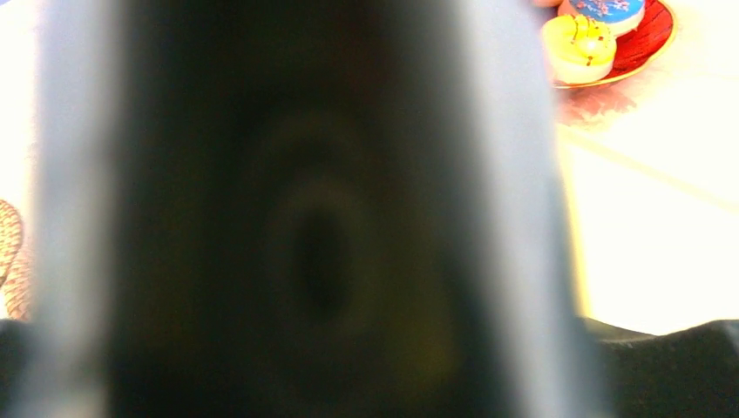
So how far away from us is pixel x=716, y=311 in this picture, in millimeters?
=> 225 millimeters
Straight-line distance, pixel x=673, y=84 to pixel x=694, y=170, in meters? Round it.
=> 0.09 meters
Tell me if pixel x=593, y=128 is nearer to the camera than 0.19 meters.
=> No
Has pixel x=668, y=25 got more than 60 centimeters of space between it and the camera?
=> No
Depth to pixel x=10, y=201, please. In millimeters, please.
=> 279 millimeters
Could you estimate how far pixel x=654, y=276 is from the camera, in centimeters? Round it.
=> 24 centimeters
